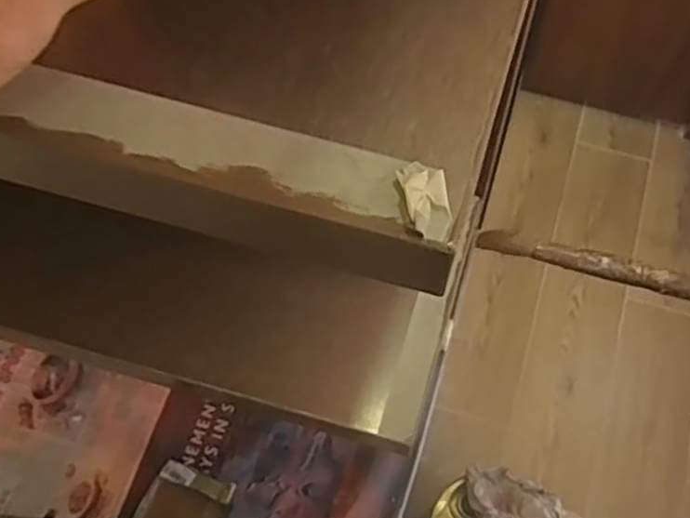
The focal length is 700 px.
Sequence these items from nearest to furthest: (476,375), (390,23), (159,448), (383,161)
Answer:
(383,161) → (390,23) → (159,448) → (476,375)

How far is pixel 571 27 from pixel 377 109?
5.123 feet

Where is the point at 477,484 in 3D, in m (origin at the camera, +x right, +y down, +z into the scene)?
(0.183, 0.310, 0.926)

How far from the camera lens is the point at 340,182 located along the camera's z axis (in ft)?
0.720

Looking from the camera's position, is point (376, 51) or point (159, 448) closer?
point (376, 51)

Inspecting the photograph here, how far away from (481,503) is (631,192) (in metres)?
1.103

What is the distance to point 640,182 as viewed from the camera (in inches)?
68.28

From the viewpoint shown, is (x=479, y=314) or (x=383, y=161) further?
(x=479, y=314)

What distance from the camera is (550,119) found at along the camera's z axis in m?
1.781

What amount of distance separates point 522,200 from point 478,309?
304mm

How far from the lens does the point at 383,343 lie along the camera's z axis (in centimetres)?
50.0

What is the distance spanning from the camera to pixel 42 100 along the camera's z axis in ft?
0.779

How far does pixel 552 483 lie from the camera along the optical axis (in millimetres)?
1413

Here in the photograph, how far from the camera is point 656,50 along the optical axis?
5.147 feet

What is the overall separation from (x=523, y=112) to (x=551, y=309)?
0.515 m

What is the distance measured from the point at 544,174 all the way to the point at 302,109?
5.249ft

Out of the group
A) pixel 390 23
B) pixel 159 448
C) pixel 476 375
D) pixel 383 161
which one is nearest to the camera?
pixel 383 161

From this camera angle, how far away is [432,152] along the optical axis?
0.731 feet

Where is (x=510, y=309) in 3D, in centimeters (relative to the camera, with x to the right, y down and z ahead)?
(39.2, 11.8, 161.2)

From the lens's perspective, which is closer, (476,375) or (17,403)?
(17,403)

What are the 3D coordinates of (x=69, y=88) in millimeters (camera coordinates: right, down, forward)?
(-85, -52, 239)

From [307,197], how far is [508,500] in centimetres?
81.1

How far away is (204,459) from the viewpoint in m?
0.694
